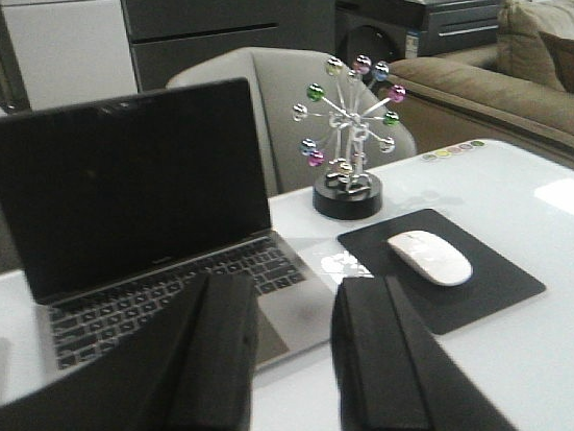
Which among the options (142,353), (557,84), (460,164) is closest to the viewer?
(142,353)

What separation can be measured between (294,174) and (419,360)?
909mm

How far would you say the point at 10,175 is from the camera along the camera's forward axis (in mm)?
538

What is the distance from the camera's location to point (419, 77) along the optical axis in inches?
63.05

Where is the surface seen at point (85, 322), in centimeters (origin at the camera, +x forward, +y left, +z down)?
(56.0, 21.5, 11.4)

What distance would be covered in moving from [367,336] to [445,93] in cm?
154.6

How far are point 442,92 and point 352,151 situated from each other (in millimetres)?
908

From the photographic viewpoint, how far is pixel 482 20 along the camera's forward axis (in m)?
1.869

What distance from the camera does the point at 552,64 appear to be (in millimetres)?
1528

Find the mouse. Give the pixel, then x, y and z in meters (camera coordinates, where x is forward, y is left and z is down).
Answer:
[430,257], at (0.609, -0.171, 0.049)

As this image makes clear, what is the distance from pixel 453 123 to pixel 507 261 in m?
0.952

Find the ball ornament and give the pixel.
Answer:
(347, 143)

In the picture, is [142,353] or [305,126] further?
[305,126]

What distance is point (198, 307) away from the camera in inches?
3.95

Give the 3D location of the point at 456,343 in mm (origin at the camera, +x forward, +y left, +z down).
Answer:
(524, -172, 130)

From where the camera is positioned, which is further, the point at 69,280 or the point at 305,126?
the point at 305,126

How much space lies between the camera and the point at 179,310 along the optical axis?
96 millimetres

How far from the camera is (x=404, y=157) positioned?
92.8 cm

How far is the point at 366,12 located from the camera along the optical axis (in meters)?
2.046
